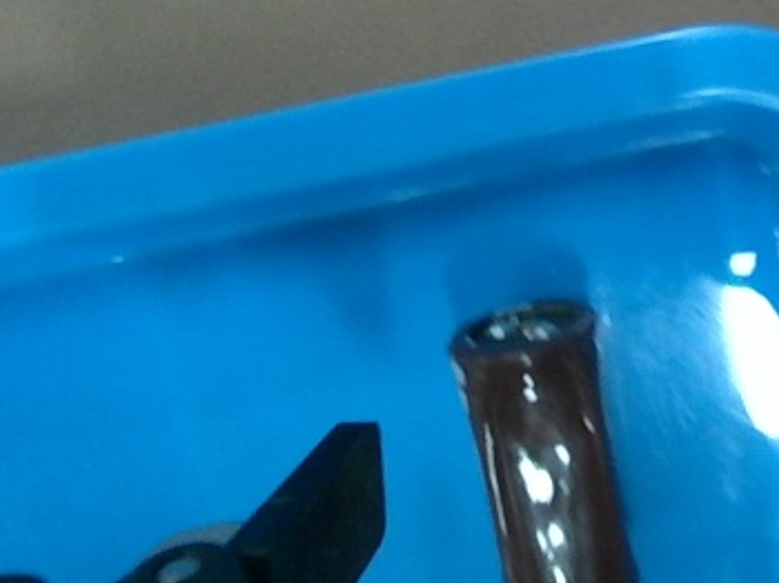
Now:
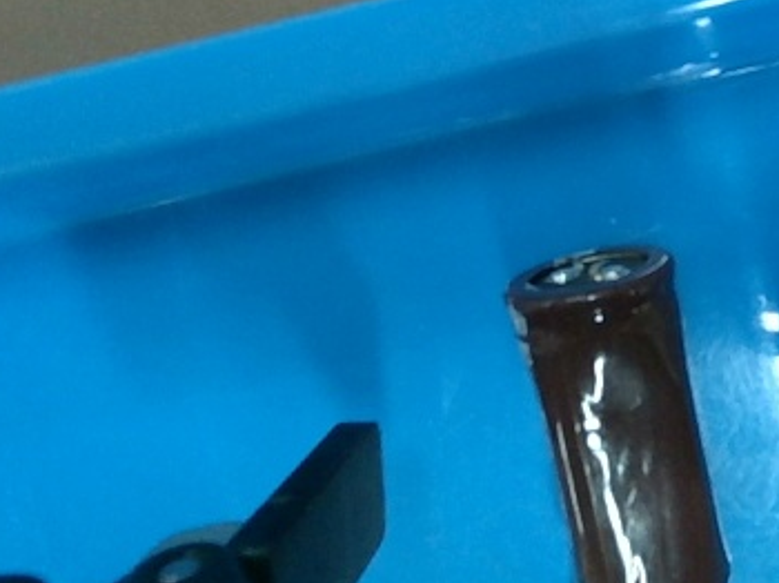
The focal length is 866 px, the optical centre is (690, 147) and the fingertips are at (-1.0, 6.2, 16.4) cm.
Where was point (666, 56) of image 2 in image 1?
[601, 142]
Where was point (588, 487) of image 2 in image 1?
[514, 517]
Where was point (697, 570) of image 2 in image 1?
out of view
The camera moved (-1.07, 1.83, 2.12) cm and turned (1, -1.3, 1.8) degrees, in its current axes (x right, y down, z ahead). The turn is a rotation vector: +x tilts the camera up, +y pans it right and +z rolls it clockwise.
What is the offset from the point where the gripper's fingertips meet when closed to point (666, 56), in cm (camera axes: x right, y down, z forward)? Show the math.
Match in image 1: (601, 142)
Lens distortion: small
Without the rotation = (601, 142) rotated by (-1, 1.3, -1.8) degrees = (621, 160)
Disparity in y = 160 − 56 = 104 px
Pixels from centre = 160 − 147 = 13 px
Depth = (focal length × move down − pixels from centre × move ahead) ÷ disparity = (866 × 1.83 − 13 × 2.12) ÷ 104 = (1584.78 − 27.56) ÷ 104 = 1557.22 ÷ 104 = 15.0 cm
Right of the camera = (x − centre x) × depth ÷ focal length = (666 − 690) × 15.0 ÷ 866 = -0.4 cm
Down from the camera = (y − centre y) × depth ÷ focal length = (56 − 147) × 15.0 ÷ 866 = -1.6 cm
Offset = (right, down, depth) − fingertips = (-0.4, -1.6, 15.0) − (-1.0, 6.2, 16.4) = (0.6, -7.8, -1.4) cm
Between the fingers? no
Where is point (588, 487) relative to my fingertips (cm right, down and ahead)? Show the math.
Match in image 1: (514, 517)
Lens distortion: small
Without the rotation = (514, 517) rotated by (-1, 1.3, -1.8) degrees = (545, 538)
Disparity in y = 538 − 487 = 51 px
Pixels from centre = 538 − 147 = 391 px
Depth = (focal length × move down − pixels from centre × move ahead) ÷ disparity = (866 × 1.83 − 391 × 2.12) ÷ 51 = (1584.78 − 828.92) ÷ 51 = 755.86 ÷ 51 = 14.8 cm
Right of the camera = (x − centre x) × depth ÷ focal length = (588 − 690) × 14.8 ÷ 866 = -1.7 cm
Down from the camera = (y − centre y) × depth ÷ focal length = (487 − 147) × 14.8 ÷ 866 = 5.8 cm
Offset = (right, down, depth) − fingertips = (-1.7, 5.8, 14.8) − (-1.0, 6.2, 16.4) = (-0.7, -0.4, -1.6) cm
Between the fingers? yes
